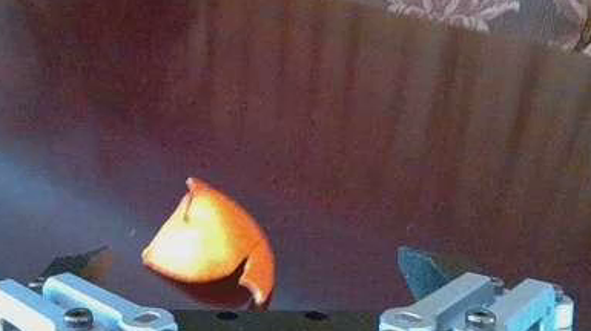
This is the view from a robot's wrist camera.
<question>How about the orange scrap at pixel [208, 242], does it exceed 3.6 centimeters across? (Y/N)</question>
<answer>Y</answer>
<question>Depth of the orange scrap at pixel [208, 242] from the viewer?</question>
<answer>234 millimeters from the camera.</answer>
